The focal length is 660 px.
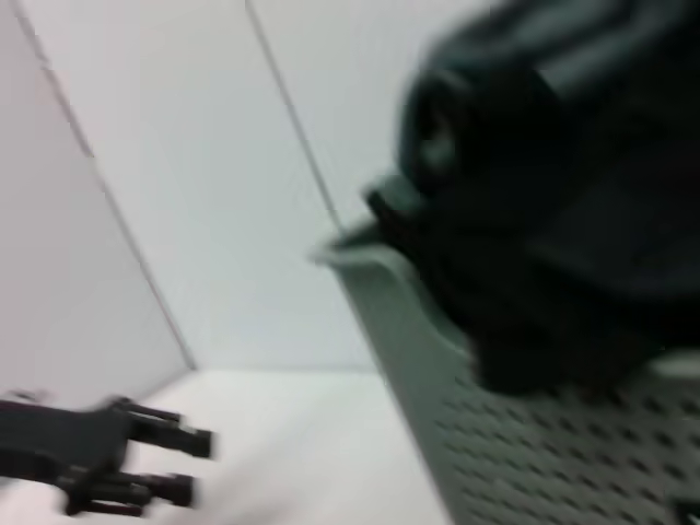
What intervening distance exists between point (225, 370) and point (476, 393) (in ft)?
2.252

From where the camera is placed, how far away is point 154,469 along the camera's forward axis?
2.077 feet

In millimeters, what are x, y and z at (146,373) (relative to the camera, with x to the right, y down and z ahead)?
(-282, 146, 889)

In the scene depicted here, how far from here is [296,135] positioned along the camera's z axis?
60.5 centimetres

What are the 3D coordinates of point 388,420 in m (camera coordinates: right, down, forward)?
(0.027, 0.133, 0.564)

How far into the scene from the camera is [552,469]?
0.226 m

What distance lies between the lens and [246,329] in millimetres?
804

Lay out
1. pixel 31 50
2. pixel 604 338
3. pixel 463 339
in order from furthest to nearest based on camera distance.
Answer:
pixel 31 50, pixel 463 339, pixel 604 338

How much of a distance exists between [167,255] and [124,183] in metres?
0.103

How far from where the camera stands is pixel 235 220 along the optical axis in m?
0.720

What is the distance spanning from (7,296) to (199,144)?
304mm

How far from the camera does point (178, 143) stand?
720mm

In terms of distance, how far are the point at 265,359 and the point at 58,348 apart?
0.253 m

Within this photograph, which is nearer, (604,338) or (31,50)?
(604,338)

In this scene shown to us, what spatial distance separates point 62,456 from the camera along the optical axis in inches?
16.03

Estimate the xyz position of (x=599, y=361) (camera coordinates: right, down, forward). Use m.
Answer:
(0.063, 0.025, 0.174)

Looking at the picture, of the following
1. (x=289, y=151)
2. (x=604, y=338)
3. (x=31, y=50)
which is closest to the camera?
(x=604, y=338)

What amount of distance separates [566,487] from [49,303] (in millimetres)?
734

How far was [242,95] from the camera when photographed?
625mm

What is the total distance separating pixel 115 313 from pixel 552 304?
772 millimetres

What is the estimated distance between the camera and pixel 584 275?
174mm

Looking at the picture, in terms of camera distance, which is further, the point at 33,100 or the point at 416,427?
the point at 33,100
